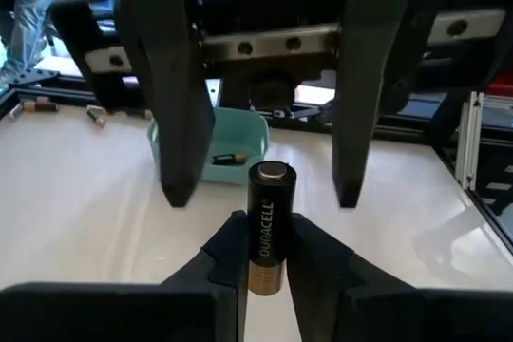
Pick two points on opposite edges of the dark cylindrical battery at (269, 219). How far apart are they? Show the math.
Real size ~ 4.6 cm
Opposite edges: (266, 295), (273, 161)
Size in the image = sqrt((273 - 266)**2 + (295 - 161)**2) = 134 px
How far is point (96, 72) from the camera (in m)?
0.149
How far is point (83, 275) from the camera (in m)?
0.303
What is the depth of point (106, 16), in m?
0.130
